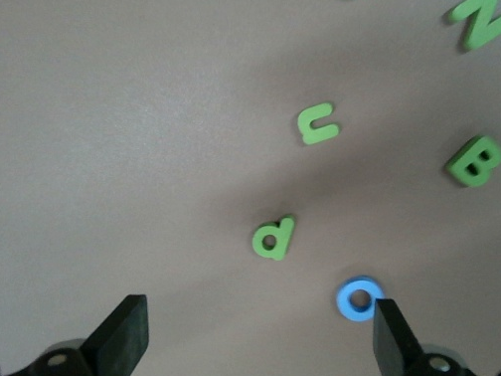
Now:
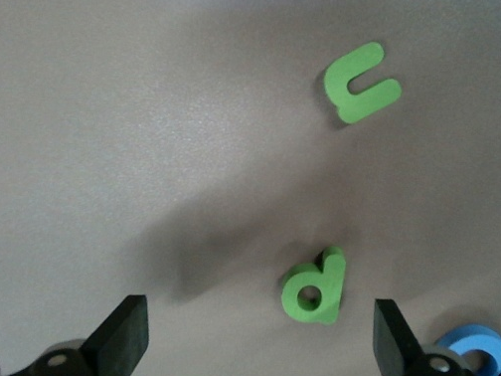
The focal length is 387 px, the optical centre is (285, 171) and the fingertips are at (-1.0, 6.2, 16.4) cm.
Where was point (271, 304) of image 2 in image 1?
[245, 244]
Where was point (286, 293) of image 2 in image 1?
[256, 238]
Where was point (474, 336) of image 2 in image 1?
[361, 281]
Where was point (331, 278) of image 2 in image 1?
[284, 231]
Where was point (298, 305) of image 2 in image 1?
[262, 246]
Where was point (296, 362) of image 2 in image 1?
[255, 283]
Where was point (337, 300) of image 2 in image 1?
[285, 246]
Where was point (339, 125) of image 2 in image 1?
[302, 145]
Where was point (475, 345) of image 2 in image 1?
[361, 287]
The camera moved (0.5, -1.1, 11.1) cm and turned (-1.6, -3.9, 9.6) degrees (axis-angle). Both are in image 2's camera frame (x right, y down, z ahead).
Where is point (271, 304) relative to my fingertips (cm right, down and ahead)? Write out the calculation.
In image 1: (245, 244)
Lens distortion: small
Without the rotation = (245, 244) rotated by (1.6, 3.9, -9.6) degrees = (283, 236)
Disparity in y = 236 - 304 = -68 px
Pixels from centre = 236 - 171 = 65 px
Depth = (focal length · move down - pixels from centre · move ahead) / disparity = (387 · (-1.1) - 65 · 11.1) / (-68) = (-425.7 - 721.5) / (-68) = -1147.2 / (-68) = 16.9 cm
Right of the camera = (x - centre x) · depth / focal length = (271 - 285) · 16.9 / 387 = -0.6 cm
Down from the camera = (y - centre y) · depth / focal length = (304 - 171) · 16.9 / 387 = 5.8 cm
From the fingertips = (right, down, depth) - fingertips = (-0.6, 5.8, 16.9) - (-1.0, 6.2, 16.4) = (0.4, -0.4, 0.5) cm
Between the fingers? maybe
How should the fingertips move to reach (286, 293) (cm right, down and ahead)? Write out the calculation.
In image 1: (256, 238)
Lens distortion: small
Without the rotation = (256, 238) rotated by (1.6, 3.9, -9.6) degrees = (293, 229)
Disparity in y = 229 - 293 = -64 px
Pixels from centre = 229 - 171 = 58 px
Depth = (focal length · move down - pixels from centre · move ahead) / disparity = (387 · (-1.1) - 58 · 11.1) / (-64) = (-425.7 - 643.8) / (-64) = -1069.5 / (-64) = 16.7 cm
Right of the camera = (x - centre x) · depth / focal length = (286 - 285) · 16.7 / 387 = 0.0 cm
Down from the camera = (y - centre y) · depth / focal length = (293 - 171) · 16.7 / 387 = 5.3 cm
From the fingertips = (right, down, depth) - fingertips = (0.0, 5.3, 16.7) - (-1.0, 6.2, 16.4) = (1.0, -0.9, 0.3) cm
Between the fingers? yes
